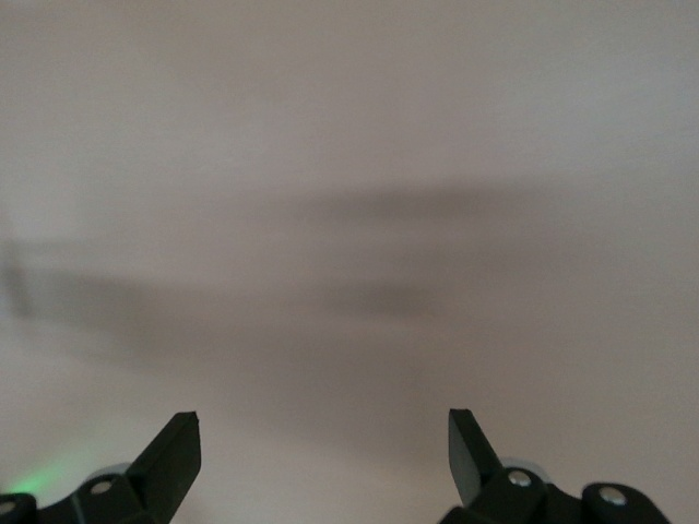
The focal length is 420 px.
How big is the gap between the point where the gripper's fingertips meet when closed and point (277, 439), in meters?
0.413

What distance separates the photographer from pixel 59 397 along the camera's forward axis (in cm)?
71.6

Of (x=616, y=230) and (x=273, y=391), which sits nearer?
(x=616, y=230)

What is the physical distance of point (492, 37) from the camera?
1.097 feet

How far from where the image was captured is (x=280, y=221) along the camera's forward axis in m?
0.454

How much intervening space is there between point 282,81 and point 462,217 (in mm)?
220

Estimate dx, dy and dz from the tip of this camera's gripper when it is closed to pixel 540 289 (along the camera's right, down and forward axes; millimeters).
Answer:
(175, -37, 204)

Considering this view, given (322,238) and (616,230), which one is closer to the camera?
(616,230)

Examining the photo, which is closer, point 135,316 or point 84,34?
point 84,34

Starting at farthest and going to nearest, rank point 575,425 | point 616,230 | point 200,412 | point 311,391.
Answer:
point 200,412 > point 311,391 > point 575,425 > point 616,230

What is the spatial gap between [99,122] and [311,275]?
1.106ft

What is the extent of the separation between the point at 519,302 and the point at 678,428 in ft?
0.534

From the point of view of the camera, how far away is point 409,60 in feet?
1.194

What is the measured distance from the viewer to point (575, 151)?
332 mm

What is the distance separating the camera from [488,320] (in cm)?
39.2

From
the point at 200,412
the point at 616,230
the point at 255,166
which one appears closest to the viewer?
the point at 616,230

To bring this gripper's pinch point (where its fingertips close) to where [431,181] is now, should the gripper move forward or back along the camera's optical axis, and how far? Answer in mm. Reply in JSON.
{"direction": "forward", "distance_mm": 219}

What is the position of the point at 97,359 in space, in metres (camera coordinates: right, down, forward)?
(-0.392, 0.148, 0.645)

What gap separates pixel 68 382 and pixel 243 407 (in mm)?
362

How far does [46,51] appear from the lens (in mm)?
529

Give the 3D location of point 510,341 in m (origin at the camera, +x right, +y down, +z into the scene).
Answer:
(0.146, 0.071, 0.389)

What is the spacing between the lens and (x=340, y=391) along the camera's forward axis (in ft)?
1.566

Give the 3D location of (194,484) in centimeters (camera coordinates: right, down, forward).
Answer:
(-23.5, 32.9, 62.5)

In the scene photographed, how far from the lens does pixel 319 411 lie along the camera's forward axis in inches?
19.52

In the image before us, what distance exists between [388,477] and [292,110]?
0.414m

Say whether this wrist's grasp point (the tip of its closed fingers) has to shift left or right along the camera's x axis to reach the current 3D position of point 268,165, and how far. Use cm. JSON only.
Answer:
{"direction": "left", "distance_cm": 7.8}

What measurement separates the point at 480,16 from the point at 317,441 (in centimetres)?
47.0
